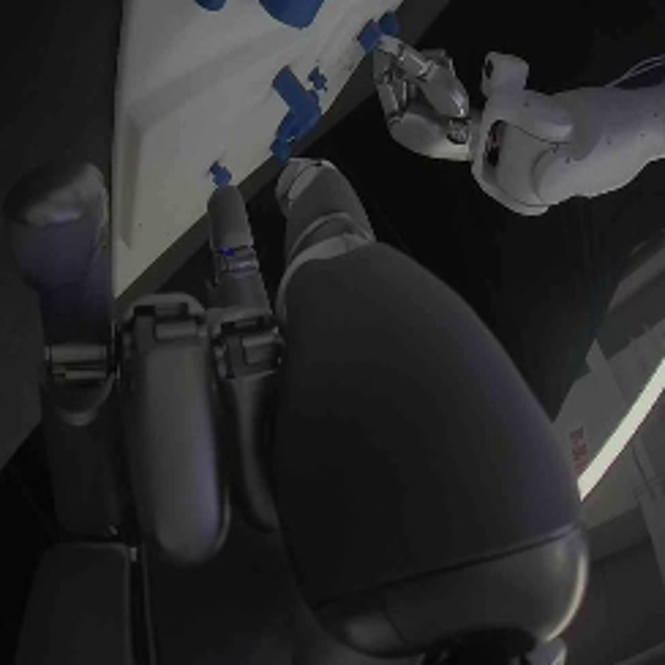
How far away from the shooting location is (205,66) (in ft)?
0.520

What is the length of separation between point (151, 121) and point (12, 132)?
0.209ft

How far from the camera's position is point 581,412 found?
2.429 metres

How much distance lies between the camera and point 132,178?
0.515 ft

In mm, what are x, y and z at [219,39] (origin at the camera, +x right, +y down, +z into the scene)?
(-57, -115, 151)

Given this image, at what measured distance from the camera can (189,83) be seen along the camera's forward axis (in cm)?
15.2

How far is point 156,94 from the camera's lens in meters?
0.141

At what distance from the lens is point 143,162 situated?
0.494 feet

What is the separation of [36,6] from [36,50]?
0.013 metres

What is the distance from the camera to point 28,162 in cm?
10.2

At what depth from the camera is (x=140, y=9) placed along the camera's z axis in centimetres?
9.4

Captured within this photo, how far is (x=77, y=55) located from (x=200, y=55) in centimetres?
7.2

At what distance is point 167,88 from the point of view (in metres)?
0.144

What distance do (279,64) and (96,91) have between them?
0.130 metres

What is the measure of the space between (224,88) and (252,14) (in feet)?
0.115

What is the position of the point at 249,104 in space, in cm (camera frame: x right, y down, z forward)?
(-5.7, -12.2, 22.2)

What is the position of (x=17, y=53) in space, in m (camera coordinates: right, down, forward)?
(-0.090, -0.060, 0.067)

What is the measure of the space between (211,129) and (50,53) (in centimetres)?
12.7
